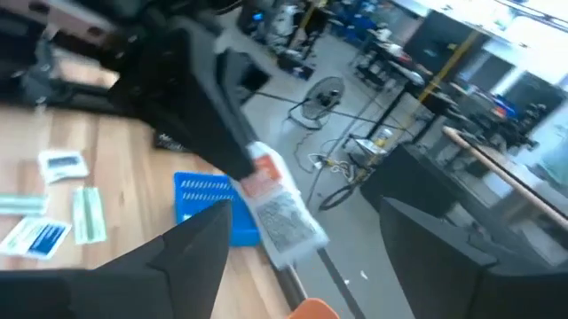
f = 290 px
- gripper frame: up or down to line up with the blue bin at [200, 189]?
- Down.
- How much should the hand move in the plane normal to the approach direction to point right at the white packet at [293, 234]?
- Left 0.5 centimetres; down 3.0 centimetres.
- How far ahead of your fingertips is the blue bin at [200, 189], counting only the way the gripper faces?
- About 32.8 centimetres.
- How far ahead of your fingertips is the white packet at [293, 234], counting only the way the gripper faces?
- About 2.7 centimetres.
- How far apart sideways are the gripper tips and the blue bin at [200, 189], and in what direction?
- Left 14.4 centimetres.
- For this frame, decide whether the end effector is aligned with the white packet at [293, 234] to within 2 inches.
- Yes.
